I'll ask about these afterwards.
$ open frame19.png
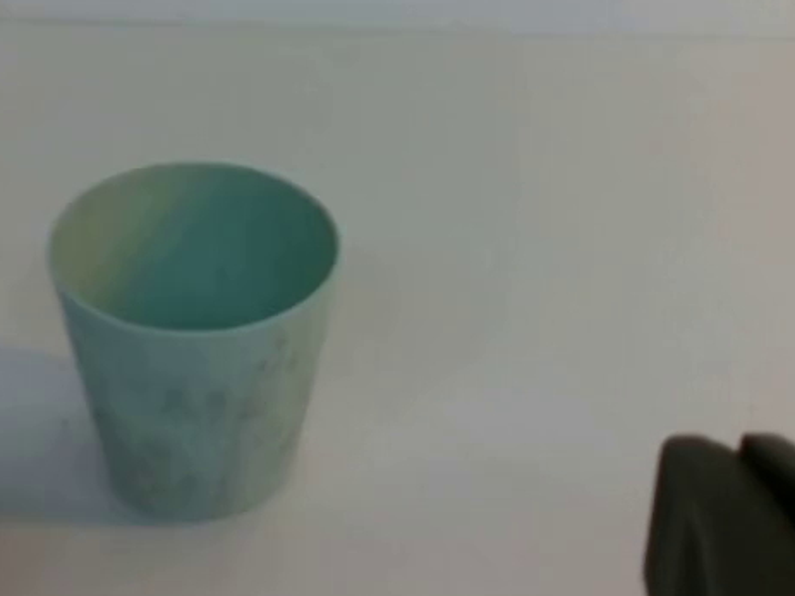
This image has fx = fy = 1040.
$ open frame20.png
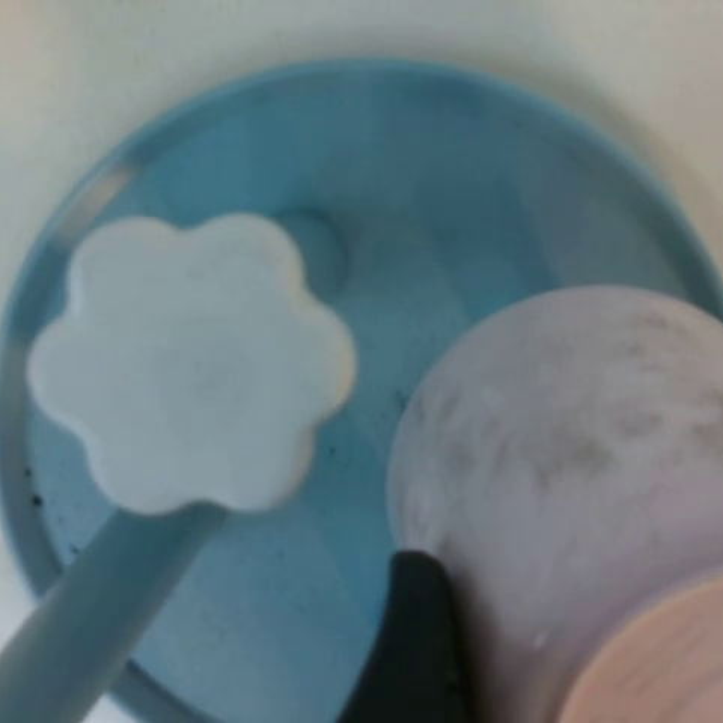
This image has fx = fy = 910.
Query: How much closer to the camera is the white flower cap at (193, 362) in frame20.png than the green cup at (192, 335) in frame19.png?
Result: 0.164 metres.
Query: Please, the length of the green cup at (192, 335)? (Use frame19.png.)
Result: About 0.108 metres.
